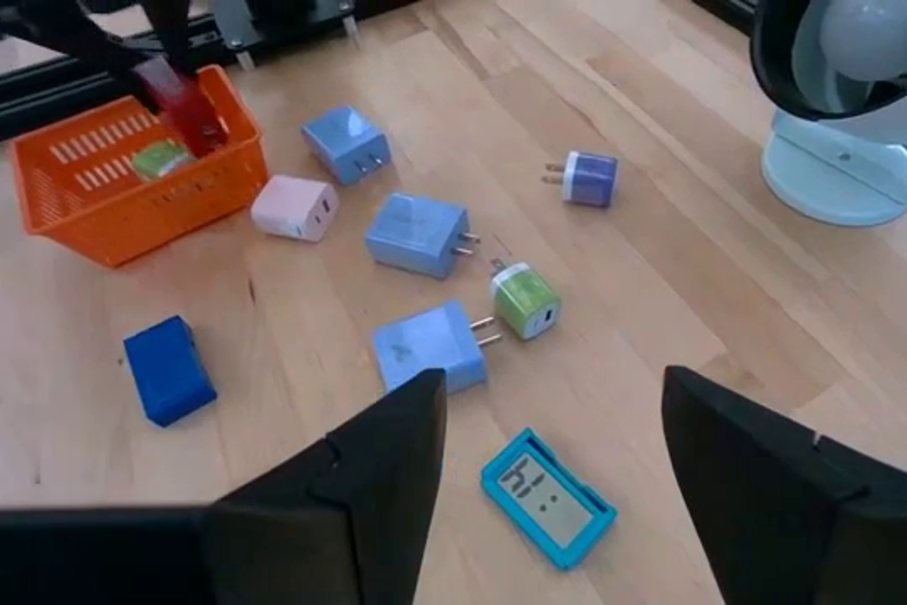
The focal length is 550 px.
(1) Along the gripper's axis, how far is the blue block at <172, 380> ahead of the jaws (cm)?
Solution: 18.2cm.
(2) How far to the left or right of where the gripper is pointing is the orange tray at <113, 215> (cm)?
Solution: Left by 27.0cm.
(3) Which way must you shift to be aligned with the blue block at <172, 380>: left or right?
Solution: Left.
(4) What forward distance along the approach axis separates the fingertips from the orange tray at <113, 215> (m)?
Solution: 0.255m.
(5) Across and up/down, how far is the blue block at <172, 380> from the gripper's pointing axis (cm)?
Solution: Left by 20.6cm, down by 10.0cm.
